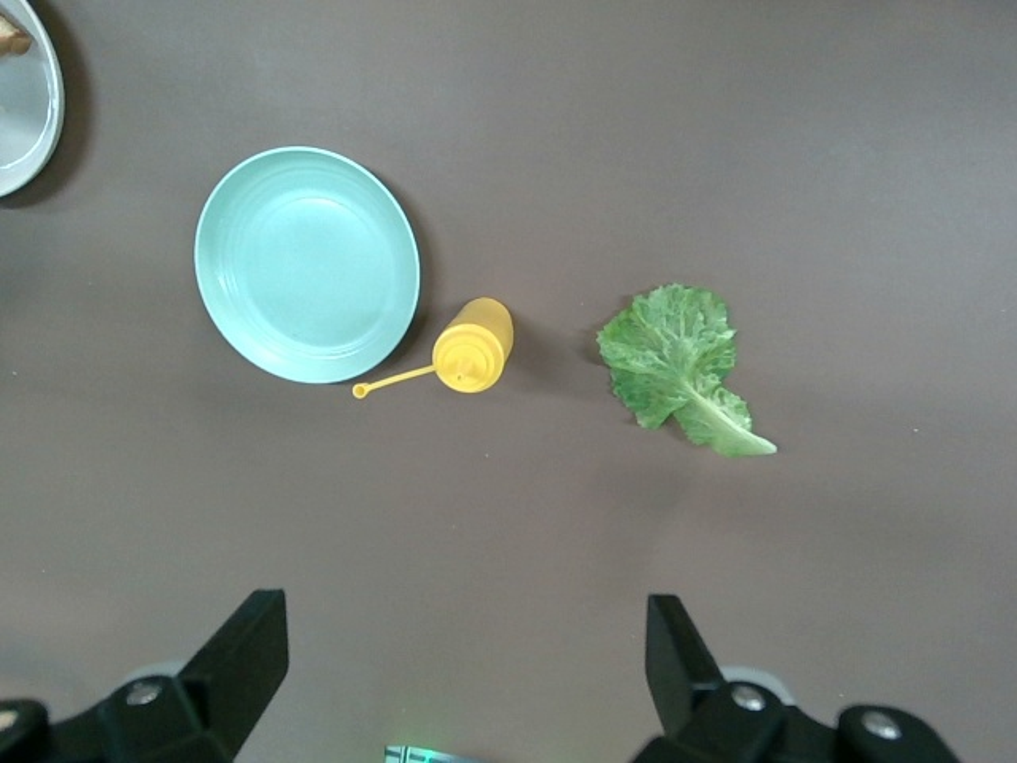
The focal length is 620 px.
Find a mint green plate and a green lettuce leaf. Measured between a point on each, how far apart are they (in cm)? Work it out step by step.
Mint green plate: at (305, 263), depth ≈ 54.0 cm
Green lettuce leaf: at (682, 361), depth ≈ 51.8 cm
Offset in the image plane ≈ 33.6 cm
Depth offset = 54.0 − 51.8 = 2.2 cm
Distance = √(offset in the image plane² + depth offset²) = √(33.6² + 2.2²) = 33.7 cm
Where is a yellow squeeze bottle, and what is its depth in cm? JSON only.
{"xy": [472, 345], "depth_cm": 40.2}
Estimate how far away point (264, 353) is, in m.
0.550
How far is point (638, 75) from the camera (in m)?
0.483
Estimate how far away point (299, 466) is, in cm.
59.8
